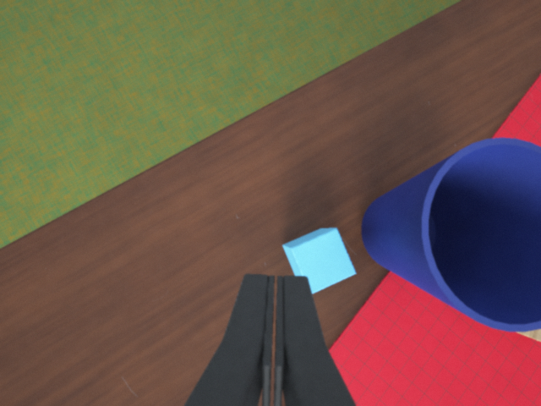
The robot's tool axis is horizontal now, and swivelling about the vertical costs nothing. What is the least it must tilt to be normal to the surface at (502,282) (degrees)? Around 8°.
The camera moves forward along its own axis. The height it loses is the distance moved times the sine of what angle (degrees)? Around 82°.
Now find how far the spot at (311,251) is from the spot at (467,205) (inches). Around 4.0 in.
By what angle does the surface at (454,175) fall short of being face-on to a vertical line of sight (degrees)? Around 82°.
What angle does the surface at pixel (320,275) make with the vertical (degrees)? Around 90°.
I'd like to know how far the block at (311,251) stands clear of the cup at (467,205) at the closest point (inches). Around 0.7 in.
